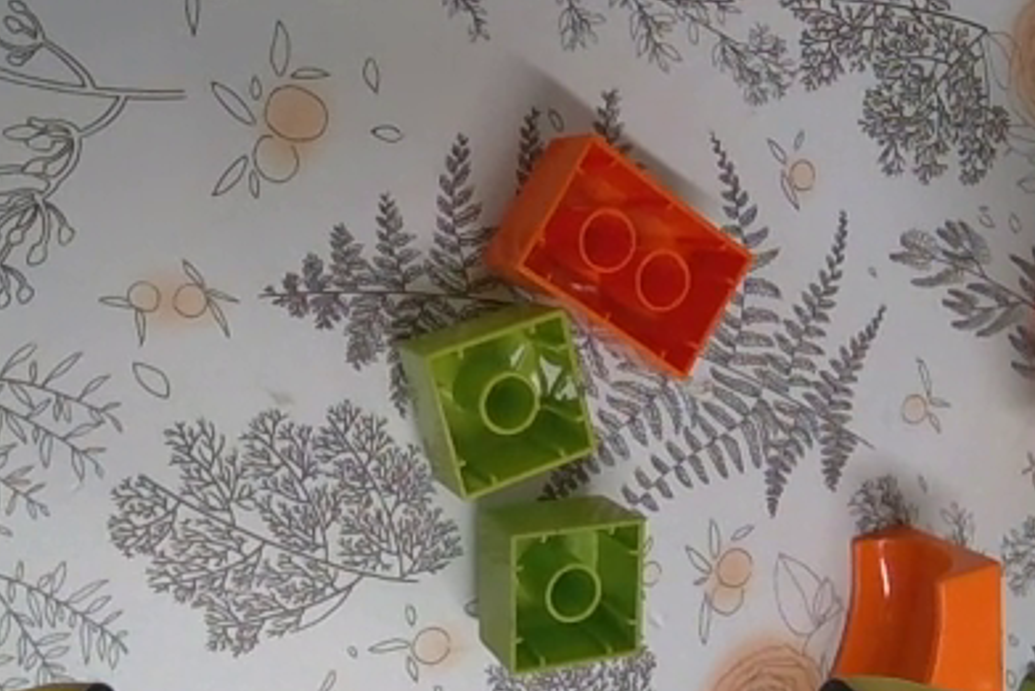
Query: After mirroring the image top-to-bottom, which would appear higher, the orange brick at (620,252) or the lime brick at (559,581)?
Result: the lime brick
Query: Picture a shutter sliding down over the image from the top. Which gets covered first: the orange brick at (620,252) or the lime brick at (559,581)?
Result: the orange brick
